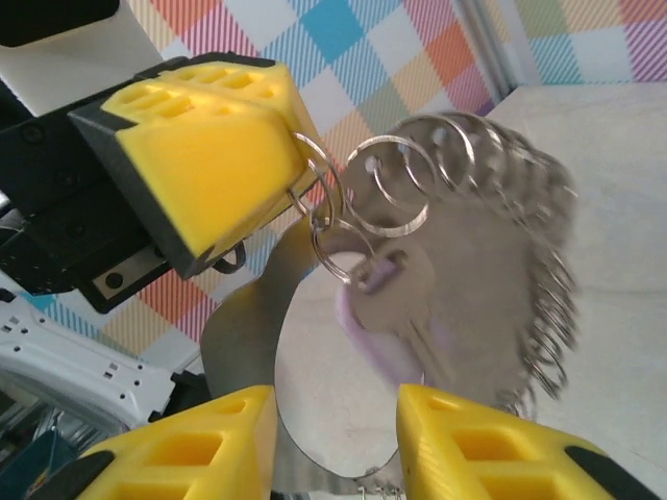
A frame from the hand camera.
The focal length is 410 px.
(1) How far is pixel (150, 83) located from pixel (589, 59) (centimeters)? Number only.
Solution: 76.1
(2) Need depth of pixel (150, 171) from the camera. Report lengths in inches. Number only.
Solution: 3.7
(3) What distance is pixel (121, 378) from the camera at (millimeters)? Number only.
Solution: 426
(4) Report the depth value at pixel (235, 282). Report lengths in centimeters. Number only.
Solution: 77.9
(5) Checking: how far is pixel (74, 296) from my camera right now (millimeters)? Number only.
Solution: 681
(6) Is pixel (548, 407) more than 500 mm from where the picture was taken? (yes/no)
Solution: no
